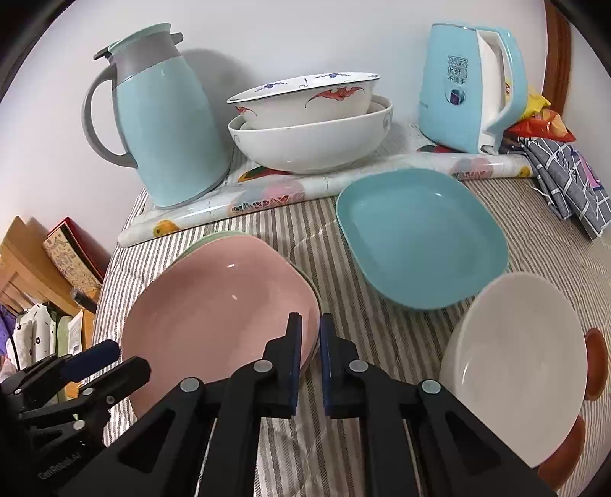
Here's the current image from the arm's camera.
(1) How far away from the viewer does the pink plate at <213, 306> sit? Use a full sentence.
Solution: From the viewpoint of this photo, the pink plate at <213, 306> is 171 millimeters away.
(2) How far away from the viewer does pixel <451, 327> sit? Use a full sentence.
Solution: From the viewpoint of this photo, pixel <451, 327> is 151 millimeters away.
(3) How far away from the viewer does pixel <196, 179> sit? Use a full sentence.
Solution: From the viewpoint of this photo, pixel <196, 179> is 256 millimeters away.
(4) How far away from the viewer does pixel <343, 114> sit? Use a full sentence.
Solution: From the viewpoint of this photo, pixel <343, 114> is 194 millimeters away.
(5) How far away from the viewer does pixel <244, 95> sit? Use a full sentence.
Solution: From the viewpoint of this photo, pixel <244, 95> is 247 millimeters away.
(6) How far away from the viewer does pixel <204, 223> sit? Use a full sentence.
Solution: From the viewpoint of this photo, pixel <204, 223> is 240 millimeters away.
